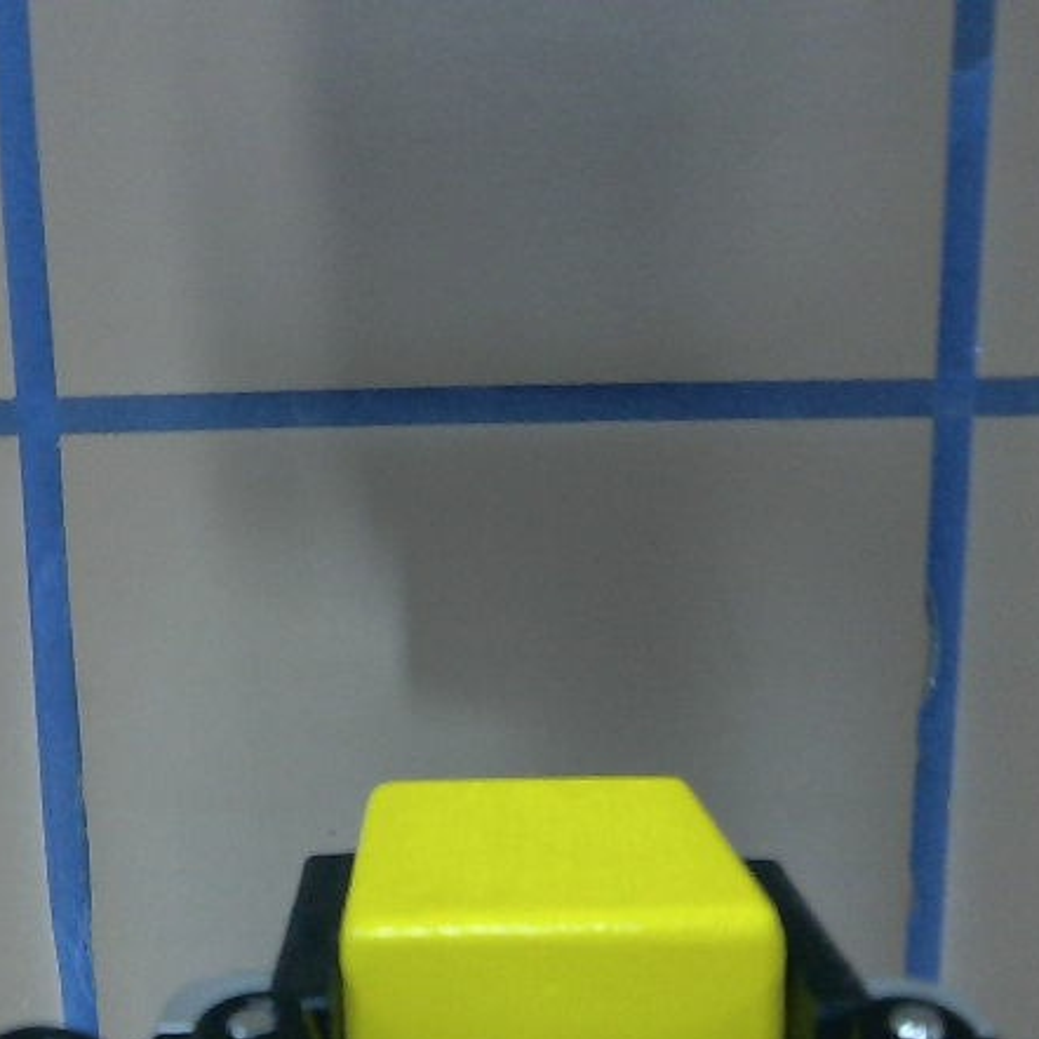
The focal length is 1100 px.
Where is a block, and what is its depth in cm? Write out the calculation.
Pixel: (562, 946)
Opposite edges: (342, 953), (783, 953)
Size in the image = 783 − 342 = 441 px
Actual size ≈ 5.0 cm
Distance = focal length × actual size ÷ size in the image = 1100 × 5.0 ÷ 441 = 12.5 cm
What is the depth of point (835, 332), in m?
0.29
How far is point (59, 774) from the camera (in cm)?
31.2
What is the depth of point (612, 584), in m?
0.30
